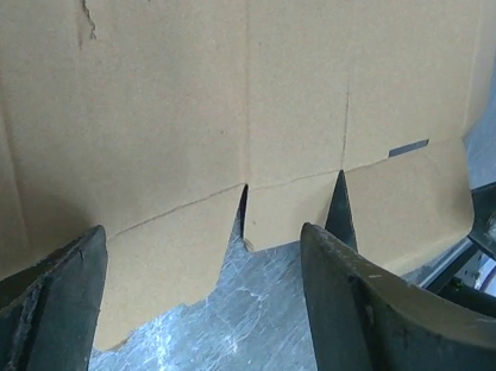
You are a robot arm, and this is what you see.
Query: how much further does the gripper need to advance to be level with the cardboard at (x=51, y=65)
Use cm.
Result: 2.6cm
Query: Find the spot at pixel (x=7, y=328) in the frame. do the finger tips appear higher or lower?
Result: higher
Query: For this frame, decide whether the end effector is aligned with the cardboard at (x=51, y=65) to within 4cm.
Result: no
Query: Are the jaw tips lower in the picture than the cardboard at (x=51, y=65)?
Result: yes
